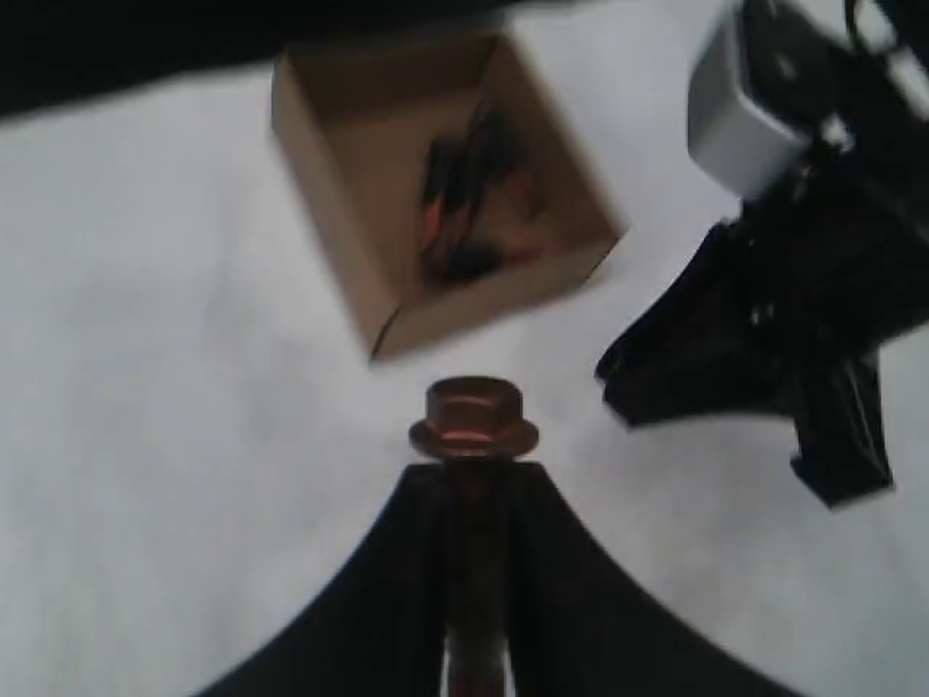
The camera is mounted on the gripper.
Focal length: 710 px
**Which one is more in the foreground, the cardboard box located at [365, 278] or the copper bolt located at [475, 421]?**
The copper bolt.

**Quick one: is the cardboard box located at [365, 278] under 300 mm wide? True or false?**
True.

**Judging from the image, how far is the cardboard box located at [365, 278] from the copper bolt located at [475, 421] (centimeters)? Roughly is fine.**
28 cm.

